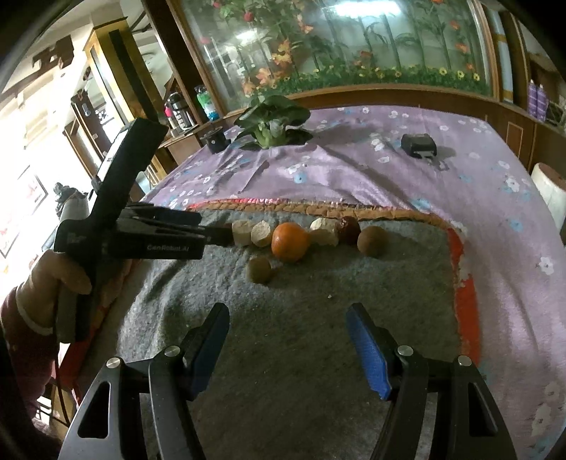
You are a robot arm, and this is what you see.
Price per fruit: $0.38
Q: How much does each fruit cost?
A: $0.38 per fruit
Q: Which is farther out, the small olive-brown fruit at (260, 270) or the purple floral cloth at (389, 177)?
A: The purple floral cloth.
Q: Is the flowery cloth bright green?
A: No, it's pale purple.
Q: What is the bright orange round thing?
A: It looks like a small orange fruit, such as a mandarin or a tomato.
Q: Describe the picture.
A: Black gripper jaws reach over a grey mat with small round fruits on a flowery purple cloth, while a hand holds a black device at the left and a leafy plant sits behind.
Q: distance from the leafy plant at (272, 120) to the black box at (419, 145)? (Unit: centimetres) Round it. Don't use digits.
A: Twenty-five centimetres.
